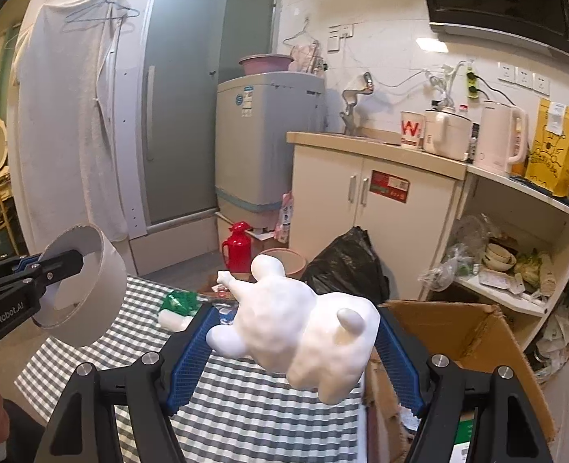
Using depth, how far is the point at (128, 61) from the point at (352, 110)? 117.5cm
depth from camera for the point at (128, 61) 85.8cm
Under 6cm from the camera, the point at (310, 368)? no
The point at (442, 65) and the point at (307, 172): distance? 83.3cm
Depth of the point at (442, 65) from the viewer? 77.6cm
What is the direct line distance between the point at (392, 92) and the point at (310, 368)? 129.7cm
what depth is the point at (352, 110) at 111.5cm
